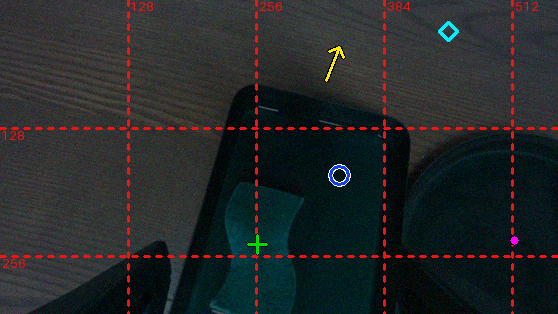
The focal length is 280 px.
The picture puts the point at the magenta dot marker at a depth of 31.0 centimetres.
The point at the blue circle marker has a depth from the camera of 31.5 centimetres.
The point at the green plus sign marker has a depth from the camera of 25.9 centimetres.
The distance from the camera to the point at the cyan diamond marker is 39.8 centimetres.
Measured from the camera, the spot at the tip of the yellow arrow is 37.0 centimetres away.
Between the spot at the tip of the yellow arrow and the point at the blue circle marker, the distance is 17.4 centimetres.
